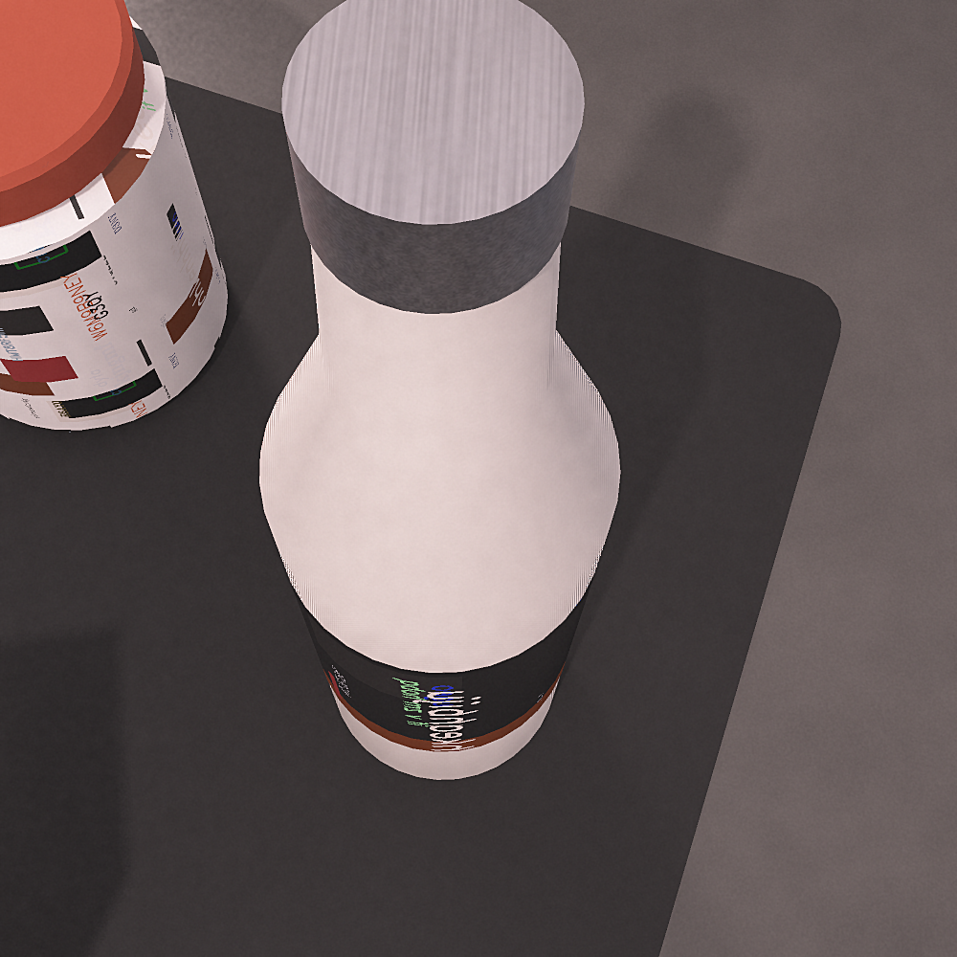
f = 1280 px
What's the distance to the bottle at column 437, row 379 from the camera position in mm? Answer: 151 millimetres
What depth would a depth sensor at the camera report for pixel column 82, row 728 in mm? Answer: 332 millimetres
How far does the camera sit from pixel column 750, row 553 in mm? Answer: 354 millimetres
Now determine: pixel column 531, row 150 or pixel column 140, row 172, which is farther from the camera? Answer: pixel column 140, row 172
Does pixel column 550, row 617 appear closer to the camera than pixel column 725, row 121 in this picture? (Y/N) Answer: Y
In this photo, does pixel column 594, row 556 lie less than 130 millimetres from the point the shot was taken from? (Y/N) Answer: N
